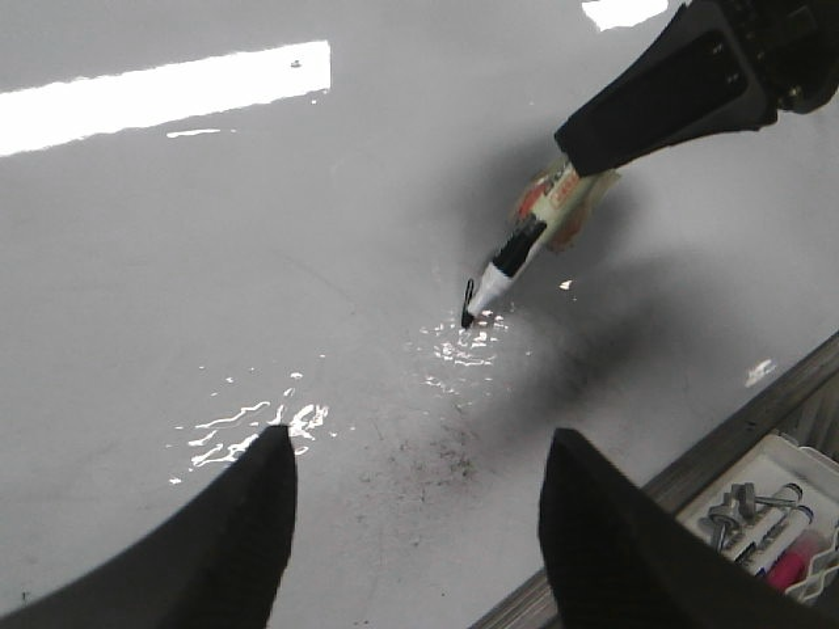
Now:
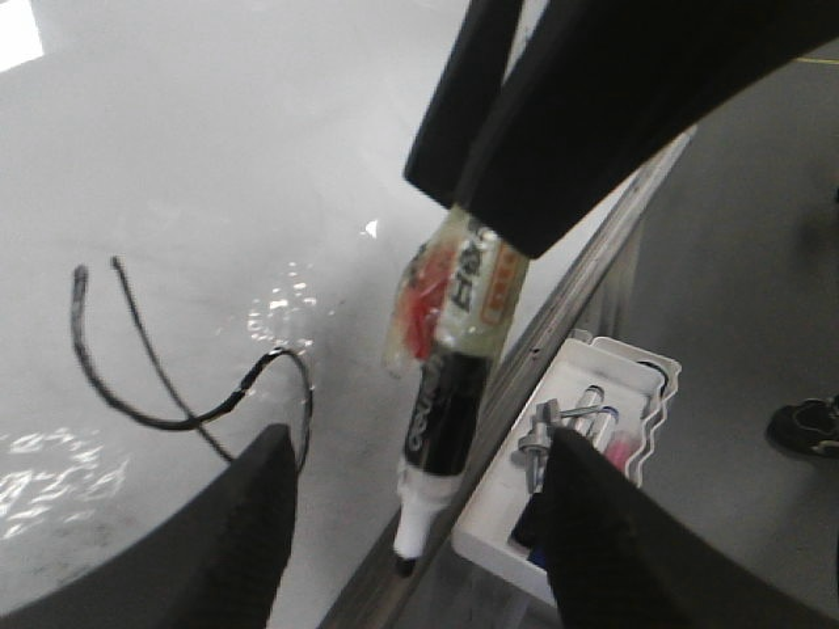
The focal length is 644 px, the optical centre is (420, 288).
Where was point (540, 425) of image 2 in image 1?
[734, 501]
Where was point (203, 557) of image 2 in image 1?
on the gripper
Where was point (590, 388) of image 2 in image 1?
[789, 485]
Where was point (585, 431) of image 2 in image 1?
[775, 521]
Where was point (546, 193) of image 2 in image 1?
moved
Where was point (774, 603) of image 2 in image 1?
on the gripper
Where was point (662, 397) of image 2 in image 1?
out of view
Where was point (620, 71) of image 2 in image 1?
moved
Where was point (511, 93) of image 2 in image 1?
moved
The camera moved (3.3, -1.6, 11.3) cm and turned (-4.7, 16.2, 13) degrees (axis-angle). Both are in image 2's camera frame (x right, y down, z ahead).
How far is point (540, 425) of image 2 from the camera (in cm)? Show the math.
In image 1: (734, 501)
Lens distortion: small
Corrected for the turn = (734, 501) rotated by (4.7, -16.2, -13) degrees = (557, 379)
Shift in y = 379 − 425 = -46 px
Pixels from centre = 379 − 288 = 91 px
Depth = (focal length × move down − pixels from centre × move ahead) / shift = (644 × (-1.6) − 91 × 11.3) / (-46) = (-1030.4 − 1028.3) / (-46) = -2058.7 / (-46) = 44.8 cm
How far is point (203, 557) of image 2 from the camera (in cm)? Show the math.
In image 1: it moves with the camera, so can't triangulate
Depth ≈ 7.2 cm
